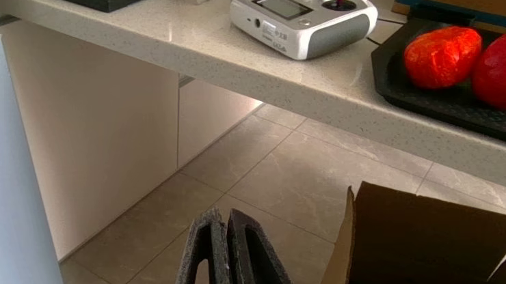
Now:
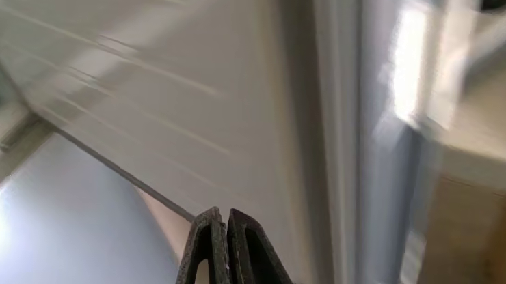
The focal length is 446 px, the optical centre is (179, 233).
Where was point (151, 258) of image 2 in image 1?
[26, 222]
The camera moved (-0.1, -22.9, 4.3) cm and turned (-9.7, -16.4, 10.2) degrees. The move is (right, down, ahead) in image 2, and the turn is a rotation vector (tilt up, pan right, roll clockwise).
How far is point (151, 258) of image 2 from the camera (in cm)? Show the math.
In image 1: (26, 222)
Lens distortion: small
With the camera's turn undone = (26, 222) rotated by (9.7, 16.4, -10.2) degrees = (152, 163)
Shift in y = 163 − 258 = -95 px
Pixels from centre = 163 − 233 = -70 px
Depth = (focal length × move down − pixels from centre × move ahead) ÷ shift = (446 × (-22.9) − (-70) × 4.3) ÷ (-95) = (-10213.4 − (-301)) ÷ (-95) = -9912.4 ÷ (-95) = 104.3 cm
